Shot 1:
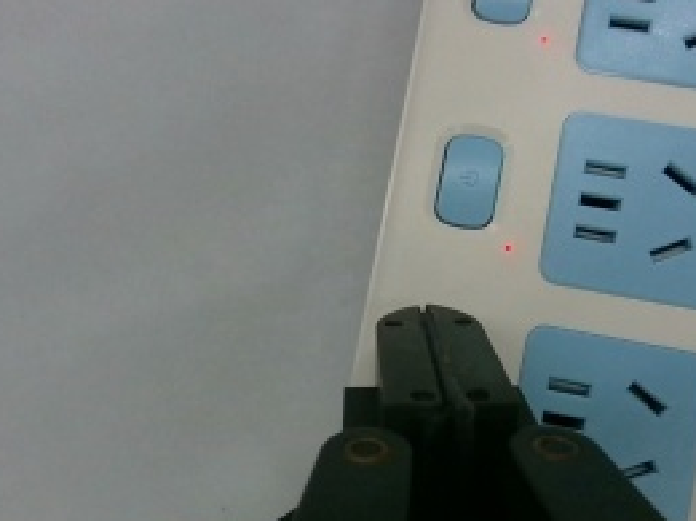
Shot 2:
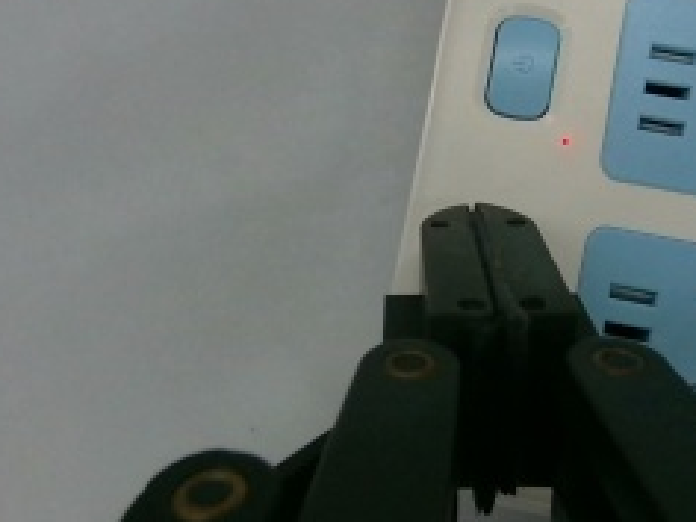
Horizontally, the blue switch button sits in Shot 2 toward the right.
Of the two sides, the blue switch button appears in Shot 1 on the right.
